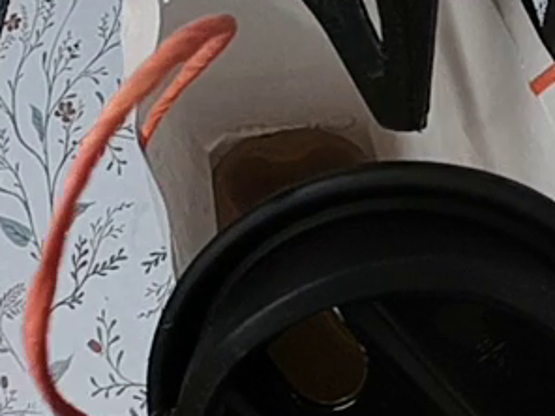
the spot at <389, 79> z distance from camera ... 0.16 m.
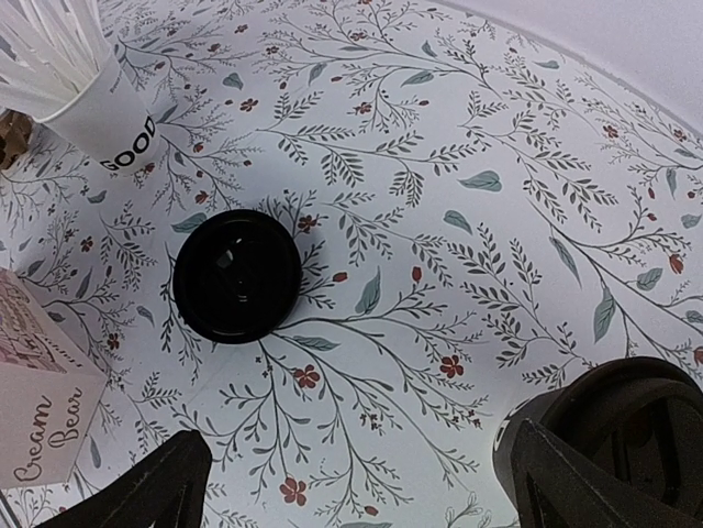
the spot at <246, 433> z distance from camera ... 0.22 m.
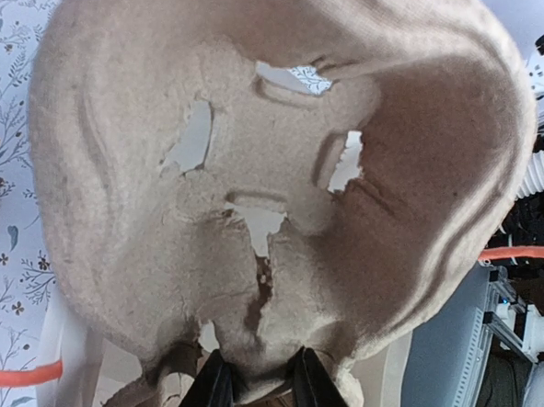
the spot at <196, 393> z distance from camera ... 0.06 m.
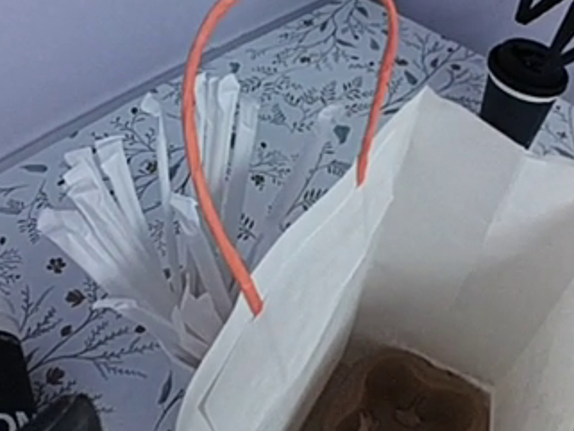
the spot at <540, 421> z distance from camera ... 0.27 m.
